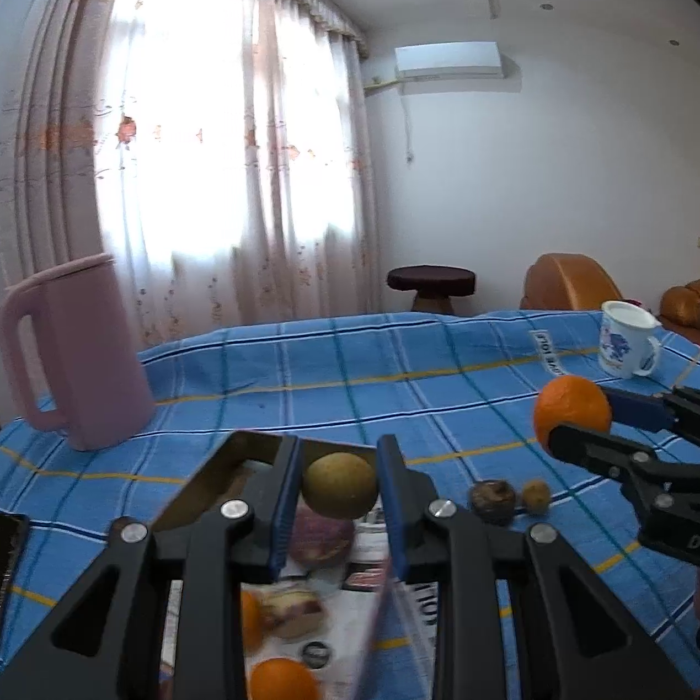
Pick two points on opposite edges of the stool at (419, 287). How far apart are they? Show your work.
True span ≈ 57.7 cm
Endpoints: (386, 284), (474, 293)
Span in pixels = √((474 − 386)² + (293 − 284)²) = 88 px
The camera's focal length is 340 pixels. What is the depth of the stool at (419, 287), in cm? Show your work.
Distance from the camera = focal length × true span / span in pixels = 340 × 57.7 / 88 = 222.9 cm
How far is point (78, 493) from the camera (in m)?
0.240
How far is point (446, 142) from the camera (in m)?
2.050
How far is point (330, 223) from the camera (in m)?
2.007
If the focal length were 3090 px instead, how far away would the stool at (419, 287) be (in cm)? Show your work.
Distance from the camera = focal length × true span / span in pixels = 3090 × 57.7 / 88 = 2026.1 cm
